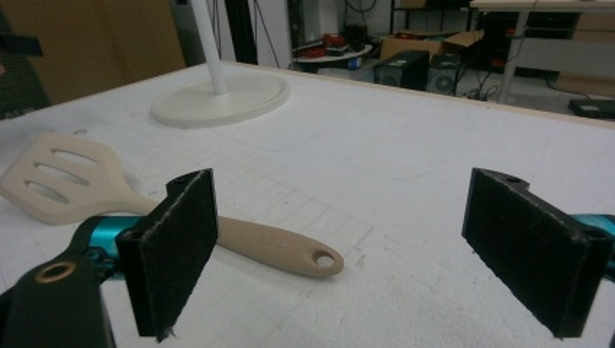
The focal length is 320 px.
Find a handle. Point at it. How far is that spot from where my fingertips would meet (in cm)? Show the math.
Where the fingertips would meet: pixel (332, 192), depth ≈ 11.2 cm
Handle: pixel (274, 245), depth ≈ 19.5 cm
Forward = object depth − fingertip depth = 19.5 − 11.2 = 8.3 cm
Right of the fingertips ≈ -2.9 cm
Down from the fingertips ≈ 3.8 cm
Total distance = √(forward² + right² + down²) = √(8.3² + (-2.9)² + 3.8²) = 9.6 cm
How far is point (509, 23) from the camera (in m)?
2.34
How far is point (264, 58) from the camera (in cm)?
223.8
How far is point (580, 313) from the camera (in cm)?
6.5
